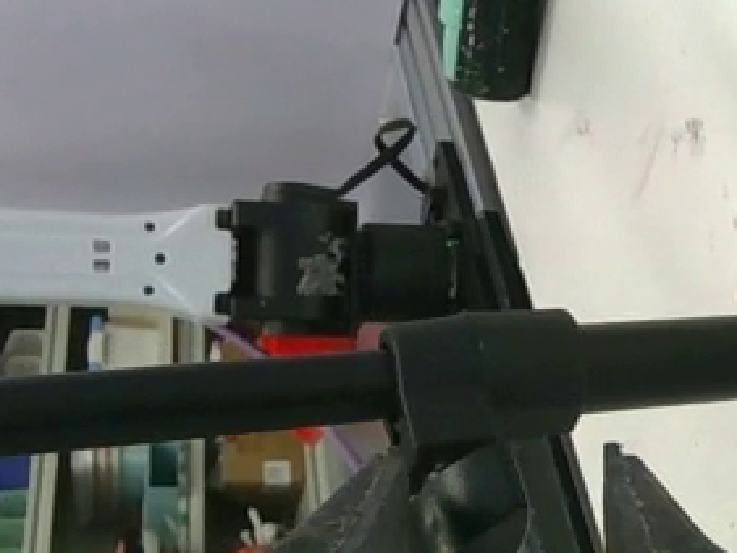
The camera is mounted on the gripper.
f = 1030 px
Of the spot at pixel (570, 153) and the spot at pixel (48, 292), which is a longer way from the camera?
=> The more distant is the spot at pixel (48, 292).
Compute the depth of the spot at pixel (260, 40) in camera coordinates.
=> Around 86.4cm.
Tell me the distance from the camera to the spot at pixel (552, 318).
=> Roughly 17.0cm from the viewpoint.
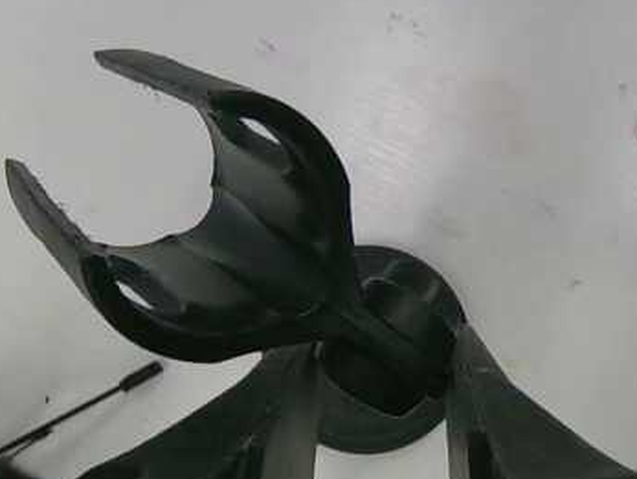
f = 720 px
Of the spot at pixel (426, 0) and the spot at pixel (197, 338), which is a longer way from the camera?
=> The more distant is the spot at pixel (426, 0).
Compute the depth of the spot at pixel (213, 287) in camera coordinates.
=> Around 11.4cm.
Tell me the distance from the camera to the spot at pixel (417, 245).
=> Roughly 41.7cm from the viewpoint.
